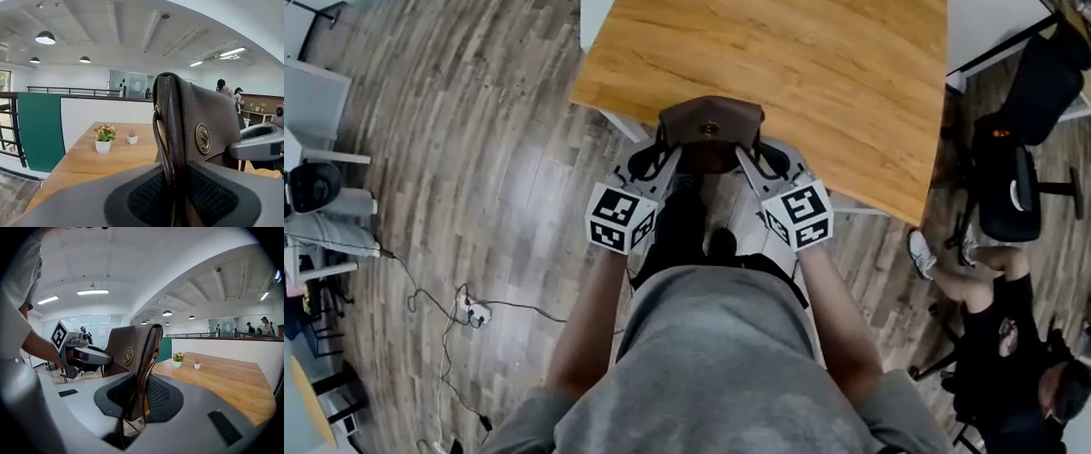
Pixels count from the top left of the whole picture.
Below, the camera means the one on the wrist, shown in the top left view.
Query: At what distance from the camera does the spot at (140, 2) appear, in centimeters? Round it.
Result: It's 112 cm away.
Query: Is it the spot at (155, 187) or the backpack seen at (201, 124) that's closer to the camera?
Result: That would be the spot at (155, 187).
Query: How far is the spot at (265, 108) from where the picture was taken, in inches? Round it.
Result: 109 in from the camera.
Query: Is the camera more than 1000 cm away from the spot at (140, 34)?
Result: No
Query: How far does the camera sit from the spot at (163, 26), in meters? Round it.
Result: About 3.48 m.
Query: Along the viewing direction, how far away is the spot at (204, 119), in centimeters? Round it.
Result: Somewhere near 11 cm.
